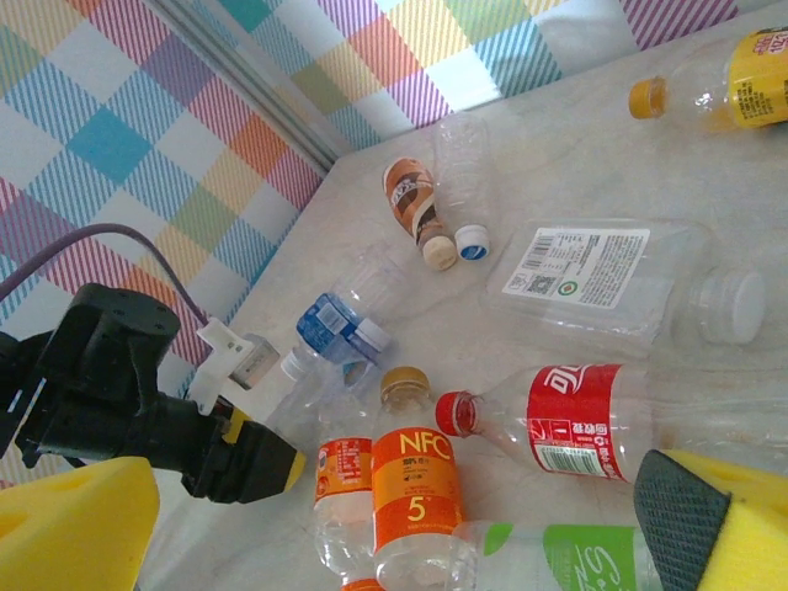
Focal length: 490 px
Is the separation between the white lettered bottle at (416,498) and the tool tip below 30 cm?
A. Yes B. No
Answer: A. Yes
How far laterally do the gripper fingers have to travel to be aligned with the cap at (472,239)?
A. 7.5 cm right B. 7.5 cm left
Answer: A. 7.5 cm right
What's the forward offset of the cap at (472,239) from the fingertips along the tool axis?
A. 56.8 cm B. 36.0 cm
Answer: B. 36.0 cm
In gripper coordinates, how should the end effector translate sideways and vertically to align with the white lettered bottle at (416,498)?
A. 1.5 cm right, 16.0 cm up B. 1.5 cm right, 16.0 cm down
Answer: B. 1.5 cm right, 16.0 cm down
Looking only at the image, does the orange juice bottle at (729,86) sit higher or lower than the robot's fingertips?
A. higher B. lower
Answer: A. higher
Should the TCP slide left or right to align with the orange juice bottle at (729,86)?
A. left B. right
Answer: B. right
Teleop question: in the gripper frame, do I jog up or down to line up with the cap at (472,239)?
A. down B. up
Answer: A. down
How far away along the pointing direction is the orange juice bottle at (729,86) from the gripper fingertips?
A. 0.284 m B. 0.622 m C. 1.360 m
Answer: A. 0.284 m
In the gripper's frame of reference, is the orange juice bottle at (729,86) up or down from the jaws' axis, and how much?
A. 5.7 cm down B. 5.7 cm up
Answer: B. 5.7 cm up
